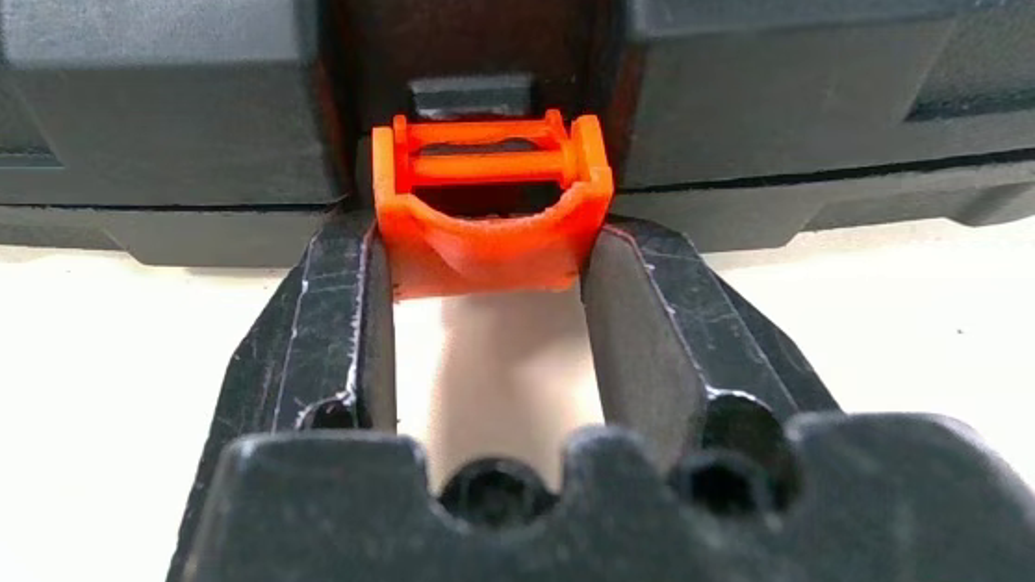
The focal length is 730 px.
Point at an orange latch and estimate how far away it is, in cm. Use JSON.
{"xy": [444, 254], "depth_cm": 9.3}
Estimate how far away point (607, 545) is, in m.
0.05
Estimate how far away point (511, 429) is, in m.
0.11
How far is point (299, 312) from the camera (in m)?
0.07
